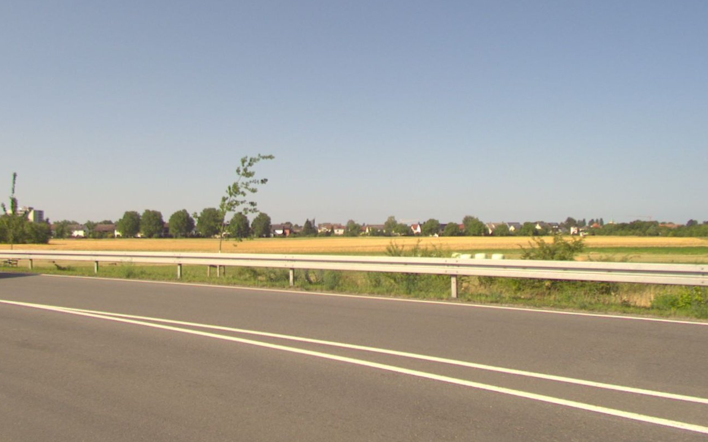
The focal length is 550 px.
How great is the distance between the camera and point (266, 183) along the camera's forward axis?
67.9 feet

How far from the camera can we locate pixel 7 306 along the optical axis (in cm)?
1049

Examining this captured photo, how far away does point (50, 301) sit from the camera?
11.0 meters

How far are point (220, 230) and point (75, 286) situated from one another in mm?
6343

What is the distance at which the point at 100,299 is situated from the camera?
11034 millimetres

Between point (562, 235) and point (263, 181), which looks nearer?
point (263, 181)

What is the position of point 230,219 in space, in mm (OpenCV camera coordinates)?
(-4617, -56, 20161)

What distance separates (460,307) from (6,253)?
13627 millimetres

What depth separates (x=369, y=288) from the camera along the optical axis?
1275 centimetres

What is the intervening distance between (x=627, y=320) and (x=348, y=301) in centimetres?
463

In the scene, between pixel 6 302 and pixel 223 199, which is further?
pixel 223 199

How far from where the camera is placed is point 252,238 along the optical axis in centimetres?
1988

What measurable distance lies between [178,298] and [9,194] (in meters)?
21.6

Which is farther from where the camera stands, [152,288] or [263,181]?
[263,181]

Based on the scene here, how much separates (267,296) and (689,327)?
7119mm

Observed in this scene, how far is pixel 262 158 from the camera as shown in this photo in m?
20.2

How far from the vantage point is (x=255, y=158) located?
20131 millimetres

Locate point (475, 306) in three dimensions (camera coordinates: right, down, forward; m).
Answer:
(2.06, 1.43, 9.64)

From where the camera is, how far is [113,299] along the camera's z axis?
11.1m

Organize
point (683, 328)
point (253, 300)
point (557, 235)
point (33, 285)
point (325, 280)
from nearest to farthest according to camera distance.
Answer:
point (683, 328)
point (253, 300)
point (325, 280)
point (33, 285)
point (557, 235)

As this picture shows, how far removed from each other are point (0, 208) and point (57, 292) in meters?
17.9

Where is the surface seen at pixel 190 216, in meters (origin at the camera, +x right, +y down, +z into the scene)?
(-6.00, -0.17, 19.66)

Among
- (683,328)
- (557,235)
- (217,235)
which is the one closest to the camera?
(683,328)
